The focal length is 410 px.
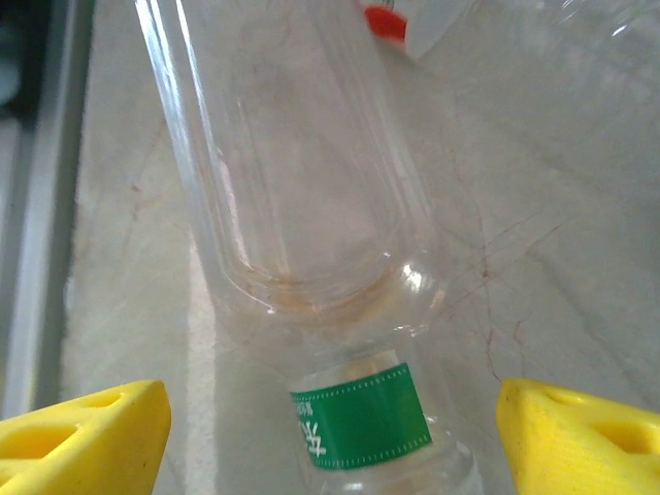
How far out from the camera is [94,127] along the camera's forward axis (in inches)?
6.36

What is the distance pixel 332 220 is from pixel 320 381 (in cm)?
6.6

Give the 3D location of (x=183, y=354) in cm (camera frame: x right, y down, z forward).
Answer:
(-4.9, 3.6, 13.9)

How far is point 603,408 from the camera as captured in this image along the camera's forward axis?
0.240 feet

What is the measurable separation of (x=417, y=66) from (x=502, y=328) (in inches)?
4.04

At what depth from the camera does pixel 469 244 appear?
140 millimetres

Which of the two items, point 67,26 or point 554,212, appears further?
point 67,26

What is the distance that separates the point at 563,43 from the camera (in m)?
0.154

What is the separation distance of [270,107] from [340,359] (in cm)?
9.8

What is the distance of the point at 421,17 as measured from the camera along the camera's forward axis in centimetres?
16.2

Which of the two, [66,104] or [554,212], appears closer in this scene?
[554,212]

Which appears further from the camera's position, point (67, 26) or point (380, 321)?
point (67, 26)

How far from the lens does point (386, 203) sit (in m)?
0.145

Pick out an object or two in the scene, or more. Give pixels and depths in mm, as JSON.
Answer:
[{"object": "green-labelled bottle", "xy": [361, 418], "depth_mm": 89}]

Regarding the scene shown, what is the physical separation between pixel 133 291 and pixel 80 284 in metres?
0.021

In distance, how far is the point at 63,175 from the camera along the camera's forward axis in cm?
15.9

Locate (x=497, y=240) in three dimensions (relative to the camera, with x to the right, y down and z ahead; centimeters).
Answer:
(6.0, -0.3, 14.0)

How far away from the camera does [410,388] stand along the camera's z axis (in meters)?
0.091
